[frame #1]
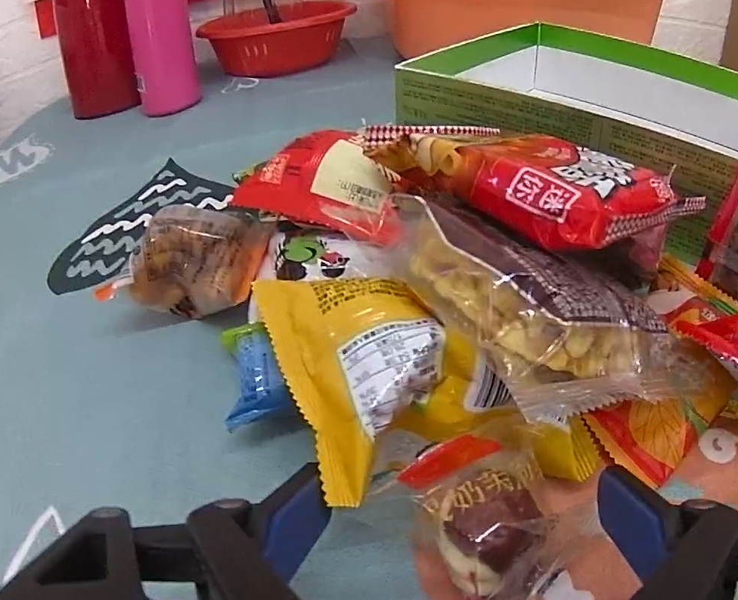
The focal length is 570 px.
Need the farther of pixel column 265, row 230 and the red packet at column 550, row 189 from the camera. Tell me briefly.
Looks like pixel column 265, row 230.
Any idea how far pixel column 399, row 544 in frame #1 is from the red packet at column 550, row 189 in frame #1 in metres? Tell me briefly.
Estimated: 0.12 meters.
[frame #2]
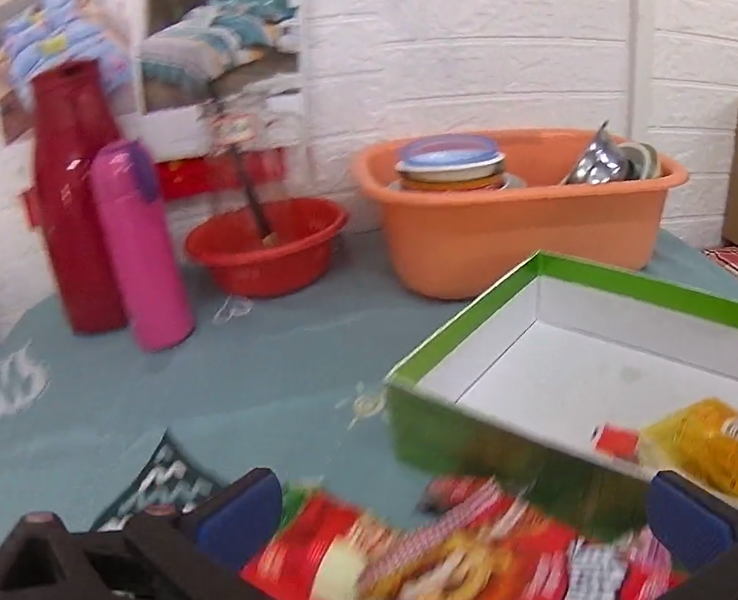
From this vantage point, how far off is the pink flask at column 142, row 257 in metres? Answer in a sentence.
It's about 0.49 meters away.
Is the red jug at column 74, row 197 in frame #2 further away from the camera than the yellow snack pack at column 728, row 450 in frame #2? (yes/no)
yes
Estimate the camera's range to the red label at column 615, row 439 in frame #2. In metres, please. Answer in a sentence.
The depth is 0.27 meters.
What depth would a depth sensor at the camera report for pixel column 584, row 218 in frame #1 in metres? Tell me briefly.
Looks like 0.16 meters.
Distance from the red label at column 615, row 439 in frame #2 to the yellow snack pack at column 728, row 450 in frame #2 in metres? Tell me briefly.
Estimated: 0.07 meters.
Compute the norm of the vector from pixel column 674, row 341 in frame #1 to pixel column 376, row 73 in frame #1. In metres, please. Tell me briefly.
~0.45 meters
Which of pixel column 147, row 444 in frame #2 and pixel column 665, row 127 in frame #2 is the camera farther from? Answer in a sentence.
Pixel column 665, row 127 in frame #2 is deeper.
